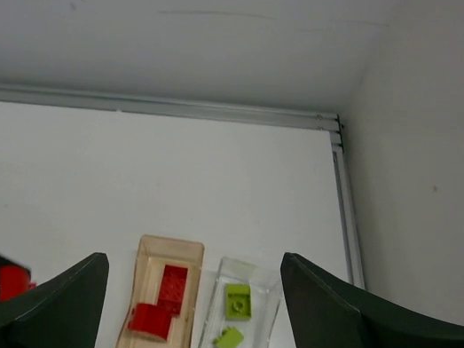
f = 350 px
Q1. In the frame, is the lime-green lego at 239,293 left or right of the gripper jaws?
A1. Right

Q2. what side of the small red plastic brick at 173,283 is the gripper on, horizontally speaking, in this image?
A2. Right

